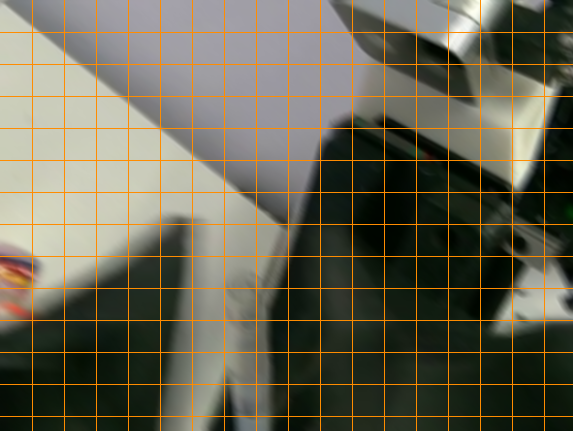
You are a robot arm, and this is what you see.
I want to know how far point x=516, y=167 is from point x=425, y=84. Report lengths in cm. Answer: about 3.6 centimeters
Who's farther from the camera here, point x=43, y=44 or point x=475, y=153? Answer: point x=43, y=44
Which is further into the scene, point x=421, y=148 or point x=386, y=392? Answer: point x=421, y=148
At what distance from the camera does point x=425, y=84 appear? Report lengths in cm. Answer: about 17.6 centimeters
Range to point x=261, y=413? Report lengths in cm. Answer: about 17.4 centimeters
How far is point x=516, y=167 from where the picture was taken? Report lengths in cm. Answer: about 17.4 centimeters
